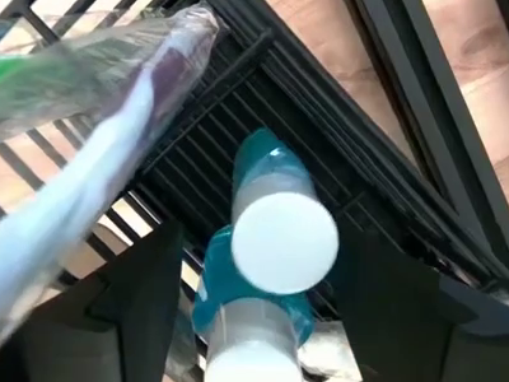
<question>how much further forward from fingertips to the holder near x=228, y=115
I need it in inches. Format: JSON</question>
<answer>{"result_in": 3.3}</answer>
